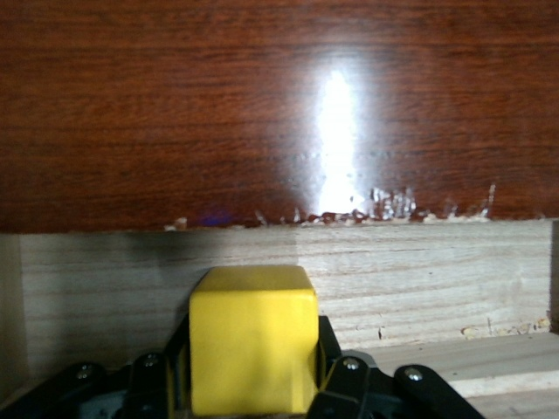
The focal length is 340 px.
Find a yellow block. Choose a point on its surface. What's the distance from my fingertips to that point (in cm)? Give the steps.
Where the fingertips would meet: at (259, 333), depth ≈ 16.4 cm
Yellow block: at (253, 313), depth ≈ 12.8 cm
Forward = object depth - fingertip depth = 12.8 - 16.4 = -3.6 cm
Right of the fingertips ≈ 0.0 cm
Down from the fingertips ≈ -2.1 cm
Distance = √(forward² + right² + down²) = √((-3.6)² + 0.0² + (-2.1)²) = 4.2 cm
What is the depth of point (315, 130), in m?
0.10
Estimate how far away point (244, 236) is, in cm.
18.0
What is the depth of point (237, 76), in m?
0.09
